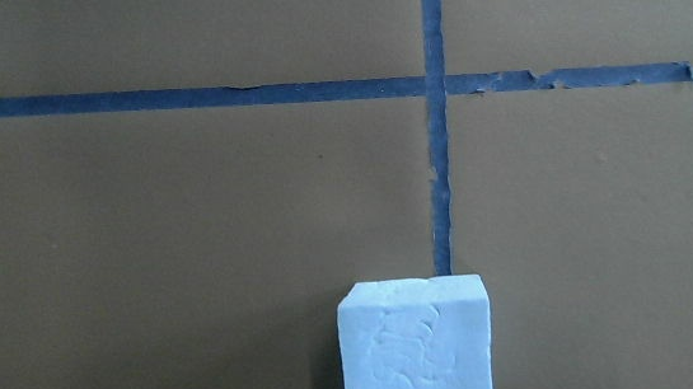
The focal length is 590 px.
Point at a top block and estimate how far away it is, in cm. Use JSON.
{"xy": [415, 334], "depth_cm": 23.0}
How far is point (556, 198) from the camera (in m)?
0.288
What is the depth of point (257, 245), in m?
0.290
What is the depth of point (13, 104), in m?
0.294
